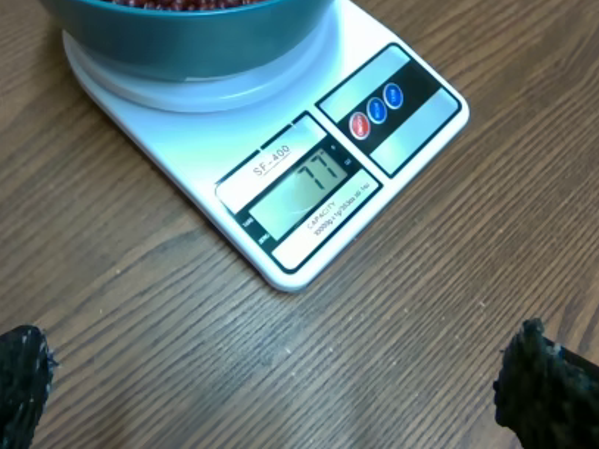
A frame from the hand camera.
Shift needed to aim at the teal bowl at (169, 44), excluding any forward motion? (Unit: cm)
left by 4.3 centimeters, up by 4.0 centimeters
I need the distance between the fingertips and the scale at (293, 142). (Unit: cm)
roughly 15.6 centimeters
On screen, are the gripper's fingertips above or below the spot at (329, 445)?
above
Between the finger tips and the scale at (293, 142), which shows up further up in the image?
the scale at (293, 142)
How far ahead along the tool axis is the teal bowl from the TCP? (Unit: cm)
roughly 11.7 centimeters
